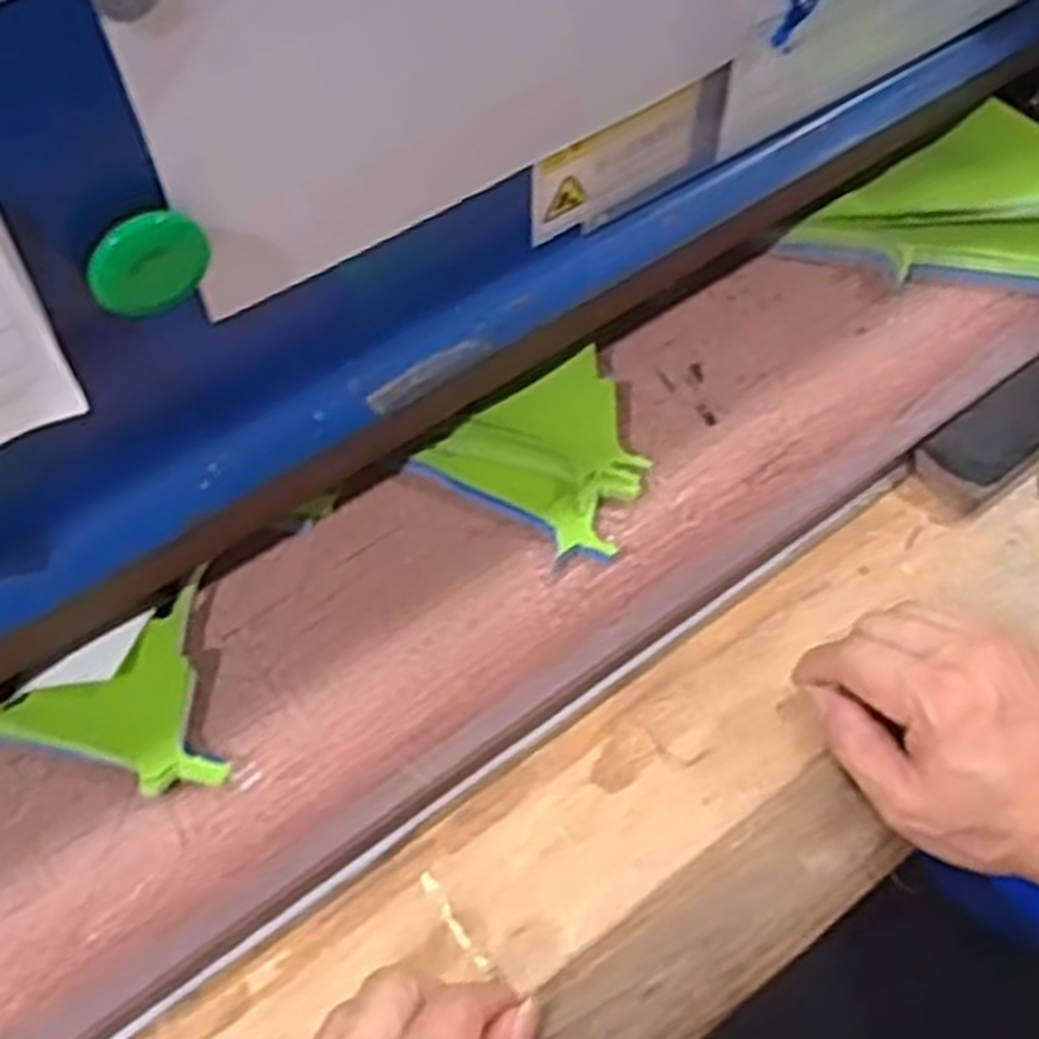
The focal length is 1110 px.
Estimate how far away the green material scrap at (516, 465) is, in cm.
53.1
